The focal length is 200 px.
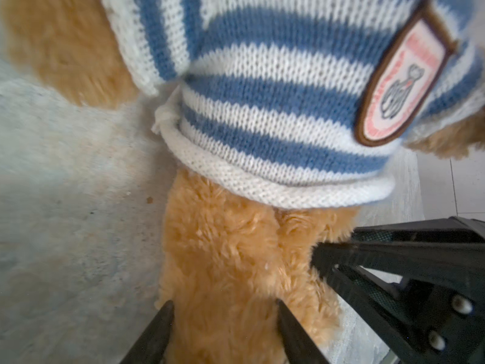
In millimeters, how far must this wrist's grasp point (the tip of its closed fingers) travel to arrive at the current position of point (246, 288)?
23

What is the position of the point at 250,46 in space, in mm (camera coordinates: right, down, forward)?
(2, -37, 63)

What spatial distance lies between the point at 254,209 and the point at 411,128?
69 millimetres

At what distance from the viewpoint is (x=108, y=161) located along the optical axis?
4.01 inches

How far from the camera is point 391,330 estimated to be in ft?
0.36

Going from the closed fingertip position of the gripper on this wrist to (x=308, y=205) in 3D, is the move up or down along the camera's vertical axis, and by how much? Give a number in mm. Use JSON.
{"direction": "up", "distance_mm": 47}

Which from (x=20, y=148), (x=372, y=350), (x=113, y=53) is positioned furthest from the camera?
(x=372, y=350)

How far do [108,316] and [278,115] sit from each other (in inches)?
4.56

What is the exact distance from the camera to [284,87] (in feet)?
0.22

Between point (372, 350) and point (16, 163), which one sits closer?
point (16, 163)

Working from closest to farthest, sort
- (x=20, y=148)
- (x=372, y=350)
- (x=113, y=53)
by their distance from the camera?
(x=113, y=53)
(x=20, y=148)
(x=372, y=350)

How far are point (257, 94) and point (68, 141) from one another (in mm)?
92

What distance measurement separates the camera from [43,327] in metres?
0.08

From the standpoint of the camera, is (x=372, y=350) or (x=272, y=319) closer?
(x=272, y=319)

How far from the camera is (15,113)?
0.266 feet

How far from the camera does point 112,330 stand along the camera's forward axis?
3.63 inches

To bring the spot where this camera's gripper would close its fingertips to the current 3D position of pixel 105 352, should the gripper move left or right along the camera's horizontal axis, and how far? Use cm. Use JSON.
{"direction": "left", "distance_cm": 5.7}

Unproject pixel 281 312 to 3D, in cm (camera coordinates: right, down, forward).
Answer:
(1.5, 4.9, 8.1)

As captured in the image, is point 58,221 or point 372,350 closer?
point 58,221

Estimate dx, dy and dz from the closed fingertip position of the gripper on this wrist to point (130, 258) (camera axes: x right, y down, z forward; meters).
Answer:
(-0.050, -0.017, 0.011)

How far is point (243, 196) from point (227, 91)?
0.119 feet

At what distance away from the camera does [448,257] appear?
98mm

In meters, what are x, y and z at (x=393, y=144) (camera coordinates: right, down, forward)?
(0.058, -0.013, 0.086)

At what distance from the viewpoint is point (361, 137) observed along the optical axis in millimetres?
77

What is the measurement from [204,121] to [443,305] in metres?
0.13

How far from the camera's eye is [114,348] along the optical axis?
0.300ft

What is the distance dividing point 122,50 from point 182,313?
87mm
